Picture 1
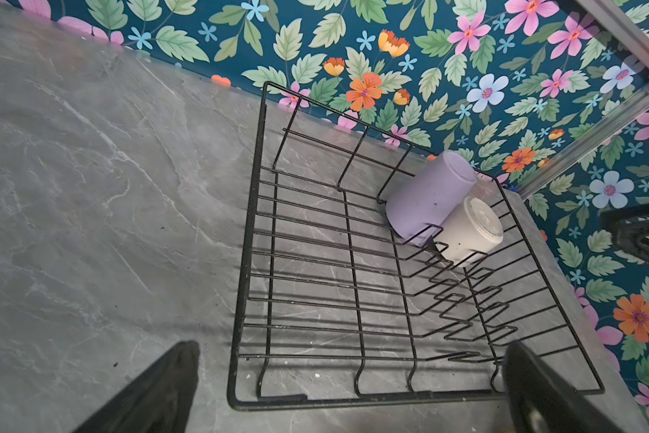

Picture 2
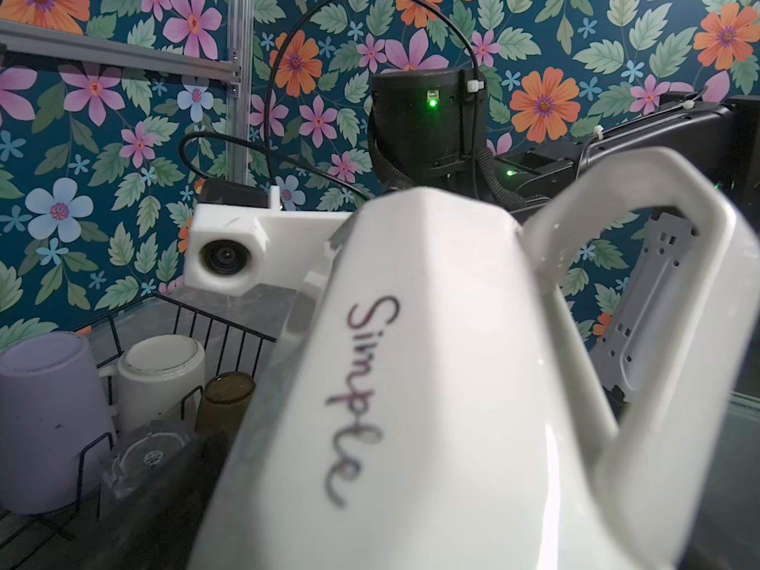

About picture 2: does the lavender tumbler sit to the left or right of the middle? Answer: left
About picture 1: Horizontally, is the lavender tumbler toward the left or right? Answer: right
